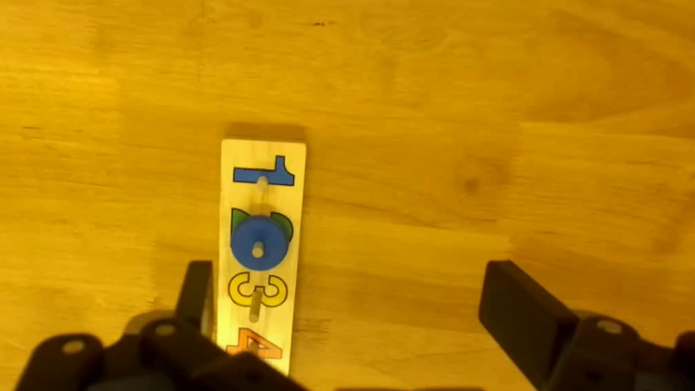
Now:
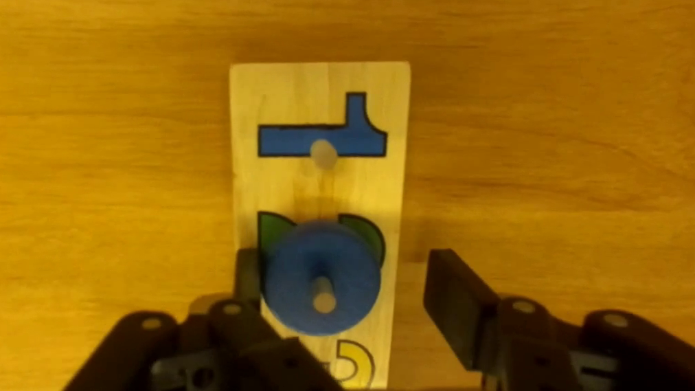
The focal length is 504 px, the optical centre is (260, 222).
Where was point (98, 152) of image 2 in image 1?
[169, 168]
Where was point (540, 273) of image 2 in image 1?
[385, 255]
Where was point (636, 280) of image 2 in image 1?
[434, 264]
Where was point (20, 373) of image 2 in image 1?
[111, 276]
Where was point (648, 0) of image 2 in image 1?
[439, 128]
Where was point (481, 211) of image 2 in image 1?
[357, 219]
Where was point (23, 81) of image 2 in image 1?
[138, 130]
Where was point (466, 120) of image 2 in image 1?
[351, 174]
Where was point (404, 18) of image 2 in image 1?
[323, 123]
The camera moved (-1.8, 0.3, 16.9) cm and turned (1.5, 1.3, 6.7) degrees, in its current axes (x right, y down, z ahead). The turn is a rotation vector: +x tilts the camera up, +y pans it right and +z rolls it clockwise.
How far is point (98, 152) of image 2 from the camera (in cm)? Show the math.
In image 1: (169, 168)
Lens distortion: small
Without the rotation = (169, 168) rotated by (-1.5, -1.3, -6.7) degrees = (152, 193)
Parallax in x = 152 - 98 = 54 px
Pixels from centre = 152 - 260 = -108 px
Depth = (focal length * move right - pixels from centre * move ahead) / parallax = (504 * (-1.8) - (-108) * 16.9) / 54 = (-907.2 - (-1825.2)) / 54 = 918 / 54 = 17.0 cm
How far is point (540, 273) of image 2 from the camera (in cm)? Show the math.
In image 1: (385, 255)
Lens distortion: small
Without the rotation = (385, 255) rotated by (-1.5, -1.3, -6.7) degrees = (377, 254)
Parallax in x = 377 - 540 = -163 px
Pixels from centre = 377 - 260 = 117 px
Depth = (focal length * move right - pixels from centre * move ahead) / parallax = (504 * (-1.8) - 117 * 16.9) / (-163) = (-907.2 - 1977.3) / (-163) = -2884.5 / (-163) = 17.7 cm
